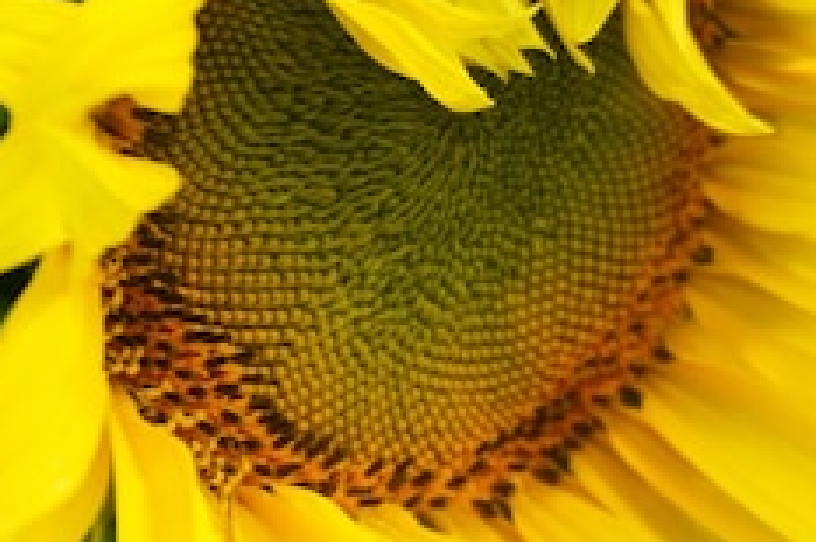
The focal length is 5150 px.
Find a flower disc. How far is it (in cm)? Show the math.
Location: (400, 260)
Edge pixels: (113, 288), (695, 239)
Size in the image = sqrt((695 - 113)^2 + (288 - 239)^2) = 584 px
Actual size: about 9.7 cm
Distance from the camera = focal length * actual size / size in the image = 5150 * 9.7 / 584 = 85.5 cm
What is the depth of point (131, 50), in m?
0.74
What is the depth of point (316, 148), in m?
0.84
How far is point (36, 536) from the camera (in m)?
0.75
